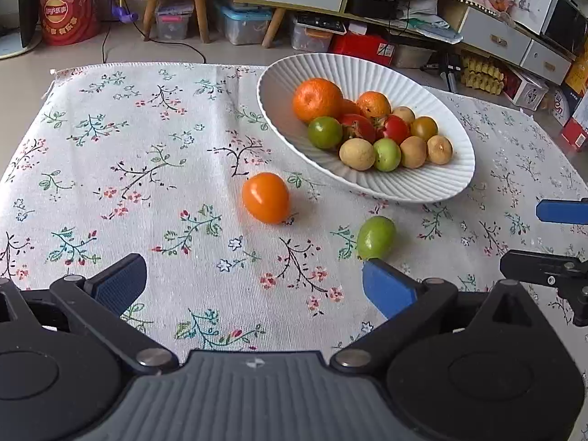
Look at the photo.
Query: Relative to the flowered cloth at (138, 161), where is the white ribbed bowl at (424, 184) along the camera's left/right, up/down and forward/back axes?
1: right by 8.8 inches, down by 0.7 inches, back by 0.6 inches 2: left by 8.8 inches, down by 0.7 inches, back by 0.6 inches
Result: 1
Query: Would the robot find the orange fruit at (266, 197) narrow enough for its fingers, which open to 0.5 inches?
1: Yes 2: No
Result: 2
Query: For the orange fruit at (266, 197) to end up at the flowered cloth at (138, 161), does it shift right or left?
1: right 2: left
Result: 2
Query: Given the flowered cloth at (138, 161), is the green fruit at (376, 237) left or right of it in the image?
1: right 2: left
Result: 1
